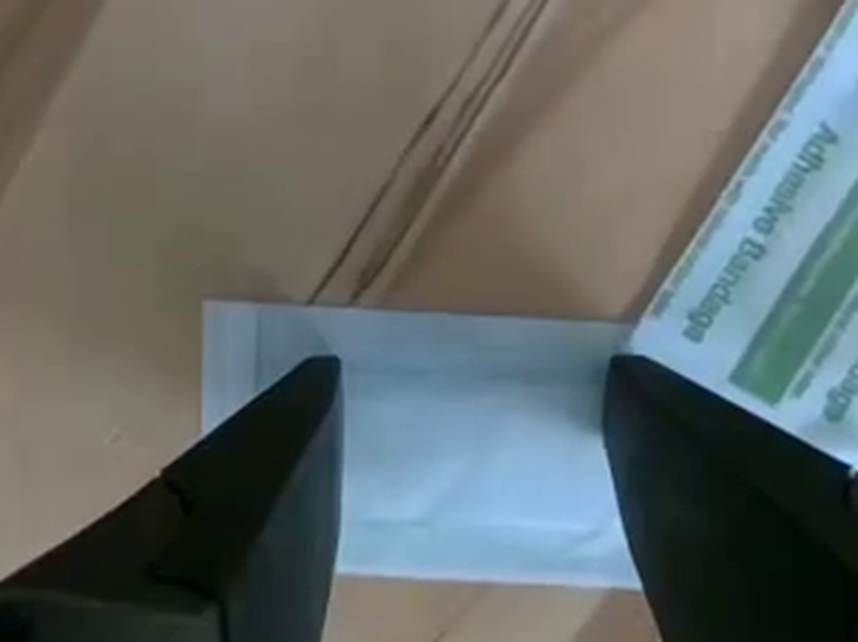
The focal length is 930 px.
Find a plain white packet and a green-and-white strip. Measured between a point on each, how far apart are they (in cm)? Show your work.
Plain white packet: pixel (441, 467), depth ≈ 11.4 cm
Green-and-white strip: pixel (839, 262), depth ≈ 11.7 cm
Offset in the image plane ≈ 5.6 cm
Depth offset = 11.7 - 11.4 = 0.3 cm
Straight-line distance = √(offset in the image plane² + depth offset²) = √(5.6² + 0.3²) = 5.6 cm
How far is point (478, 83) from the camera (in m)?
0.12
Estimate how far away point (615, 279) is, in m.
0.12
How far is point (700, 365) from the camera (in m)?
0.12
